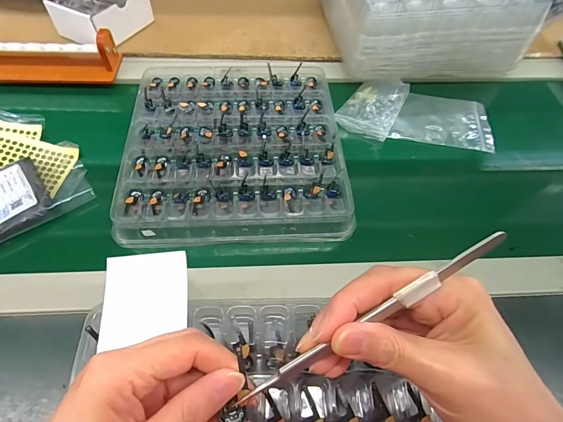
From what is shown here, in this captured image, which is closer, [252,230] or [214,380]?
[214,380]

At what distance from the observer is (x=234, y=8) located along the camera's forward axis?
61.2cm

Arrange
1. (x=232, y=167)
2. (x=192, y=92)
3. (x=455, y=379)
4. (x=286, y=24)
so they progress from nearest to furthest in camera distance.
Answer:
(x=455, y=379), (x=232, y=167), (x=192, y=92), (x=286, y=24)

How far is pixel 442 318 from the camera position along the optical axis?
0.171m

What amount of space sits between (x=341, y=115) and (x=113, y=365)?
417mm

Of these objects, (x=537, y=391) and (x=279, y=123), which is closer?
(x=537, y=391)

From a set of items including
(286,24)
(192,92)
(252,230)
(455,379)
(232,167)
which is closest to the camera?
(455,379)

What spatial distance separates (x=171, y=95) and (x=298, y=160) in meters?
0.196

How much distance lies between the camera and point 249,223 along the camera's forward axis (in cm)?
36.0

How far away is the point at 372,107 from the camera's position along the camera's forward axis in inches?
18.92

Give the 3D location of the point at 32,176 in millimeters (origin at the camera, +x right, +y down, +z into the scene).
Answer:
(-291, -40, 389)

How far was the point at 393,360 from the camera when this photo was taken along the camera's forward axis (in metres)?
0.164

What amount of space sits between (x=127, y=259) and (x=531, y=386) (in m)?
0.257

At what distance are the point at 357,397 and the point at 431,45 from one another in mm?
458

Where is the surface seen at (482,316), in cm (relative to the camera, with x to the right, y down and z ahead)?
(9.4, 5.0, 16.6)

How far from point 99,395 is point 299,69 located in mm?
455

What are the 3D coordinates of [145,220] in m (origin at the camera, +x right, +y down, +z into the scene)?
(-0.142, 0.010, 0.353)

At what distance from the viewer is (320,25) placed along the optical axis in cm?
59.3

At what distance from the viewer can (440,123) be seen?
0.502 meters

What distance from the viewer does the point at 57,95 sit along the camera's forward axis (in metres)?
0.535

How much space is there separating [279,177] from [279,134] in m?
0.067

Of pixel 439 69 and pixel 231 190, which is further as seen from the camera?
pixel 439 69

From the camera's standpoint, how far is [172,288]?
255 millimetres
